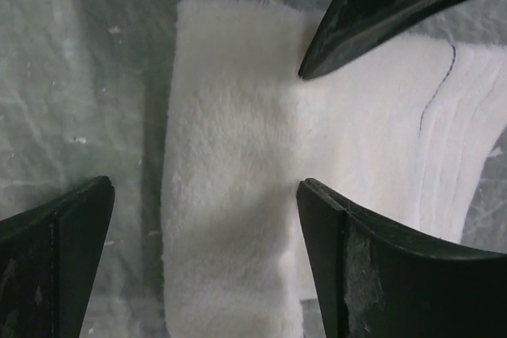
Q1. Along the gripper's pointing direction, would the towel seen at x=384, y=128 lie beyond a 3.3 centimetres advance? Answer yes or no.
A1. Yes

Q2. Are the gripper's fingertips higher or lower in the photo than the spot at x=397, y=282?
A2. Higher

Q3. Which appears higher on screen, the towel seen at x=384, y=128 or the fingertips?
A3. The towel seen at x=384, y=128

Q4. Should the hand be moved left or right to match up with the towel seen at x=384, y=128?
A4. right

